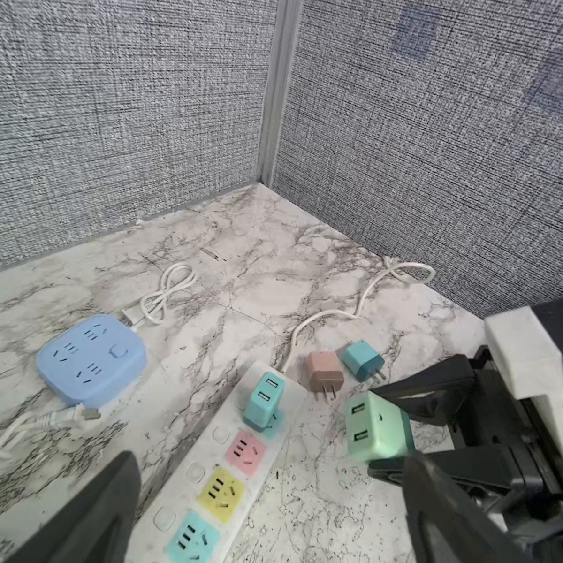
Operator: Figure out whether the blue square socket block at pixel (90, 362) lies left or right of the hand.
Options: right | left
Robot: left
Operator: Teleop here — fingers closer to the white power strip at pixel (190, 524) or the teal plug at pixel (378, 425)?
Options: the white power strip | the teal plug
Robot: the teal plug
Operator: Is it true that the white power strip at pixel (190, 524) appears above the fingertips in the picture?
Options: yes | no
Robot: no
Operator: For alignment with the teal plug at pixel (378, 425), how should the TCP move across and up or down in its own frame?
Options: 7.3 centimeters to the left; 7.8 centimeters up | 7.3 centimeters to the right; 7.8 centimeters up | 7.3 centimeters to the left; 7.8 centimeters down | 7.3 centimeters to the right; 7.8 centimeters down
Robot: 7.3 centimeters to the right; 7.8 centimeters down
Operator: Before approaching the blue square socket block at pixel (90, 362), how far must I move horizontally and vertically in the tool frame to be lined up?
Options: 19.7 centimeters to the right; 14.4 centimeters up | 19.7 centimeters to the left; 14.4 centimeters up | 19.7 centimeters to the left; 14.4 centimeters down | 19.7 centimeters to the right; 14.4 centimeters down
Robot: 19.7 centimeters to the left; 14.4 centimeters down
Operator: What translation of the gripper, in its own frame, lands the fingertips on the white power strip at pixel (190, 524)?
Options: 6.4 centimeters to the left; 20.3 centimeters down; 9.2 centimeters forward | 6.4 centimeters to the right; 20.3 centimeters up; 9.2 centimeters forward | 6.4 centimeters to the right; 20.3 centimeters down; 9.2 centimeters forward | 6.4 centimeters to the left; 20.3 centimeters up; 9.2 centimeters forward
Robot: 6.4 centimeters to the left; 20.3 centimeters down; 9.2 centimeters forward
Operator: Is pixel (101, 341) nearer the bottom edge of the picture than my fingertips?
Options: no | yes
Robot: no
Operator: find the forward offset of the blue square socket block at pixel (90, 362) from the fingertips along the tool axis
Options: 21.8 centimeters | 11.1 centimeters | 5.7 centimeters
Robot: 21.8 centimeters
